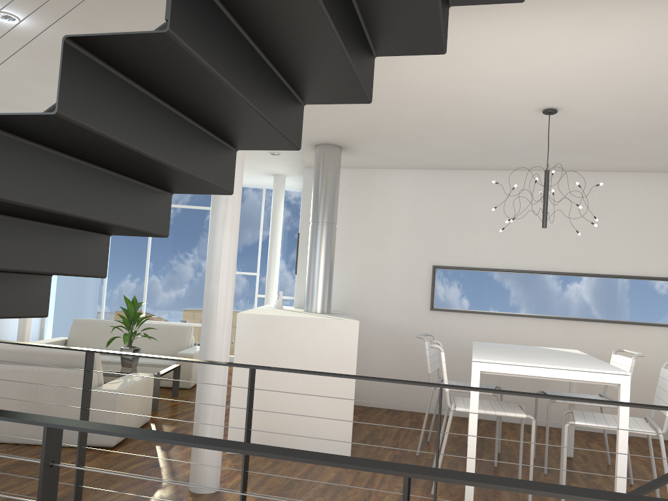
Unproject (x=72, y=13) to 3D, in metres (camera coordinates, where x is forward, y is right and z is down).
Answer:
(3.10, -1.40, -1.35)

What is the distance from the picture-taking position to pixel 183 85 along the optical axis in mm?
1471

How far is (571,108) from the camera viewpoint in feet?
11.4

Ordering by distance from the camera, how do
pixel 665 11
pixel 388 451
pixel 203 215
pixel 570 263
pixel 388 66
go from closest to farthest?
pixel 665 11, pixel 388 66, pixel 388 451, pixel 570 263, pixel 203 215

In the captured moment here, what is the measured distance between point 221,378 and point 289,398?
0.79 m

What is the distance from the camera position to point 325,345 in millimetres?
3538

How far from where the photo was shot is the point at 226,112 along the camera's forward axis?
167 cm

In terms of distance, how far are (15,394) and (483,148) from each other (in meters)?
3.60

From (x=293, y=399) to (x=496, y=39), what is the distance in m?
2.27

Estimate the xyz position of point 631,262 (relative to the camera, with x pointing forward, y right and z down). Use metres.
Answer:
(4.85, 2.50, -0.03)

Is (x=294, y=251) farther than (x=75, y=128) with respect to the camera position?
Yes

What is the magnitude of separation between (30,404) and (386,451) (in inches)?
86.1

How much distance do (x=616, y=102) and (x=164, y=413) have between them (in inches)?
148

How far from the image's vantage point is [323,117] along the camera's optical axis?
3.97 meters

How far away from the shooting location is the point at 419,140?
4.37 m

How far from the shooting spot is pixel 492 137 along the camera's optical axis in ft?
13.6

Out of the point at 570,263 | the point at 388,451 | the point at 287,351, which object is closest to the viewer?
the point at 287,351

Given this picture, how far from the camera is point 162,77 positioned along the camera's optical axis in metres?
1.42

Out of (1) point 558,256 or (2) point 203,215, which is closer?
(1) point 558,256

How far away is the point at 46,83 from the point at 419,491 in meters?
3.81

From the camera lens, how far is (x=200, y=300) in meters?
7.91

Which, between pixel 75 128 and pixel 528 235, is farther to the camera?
pixel 528 235

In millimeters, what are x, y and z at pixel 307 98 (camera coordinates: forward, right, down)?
(2000, -91, -577)
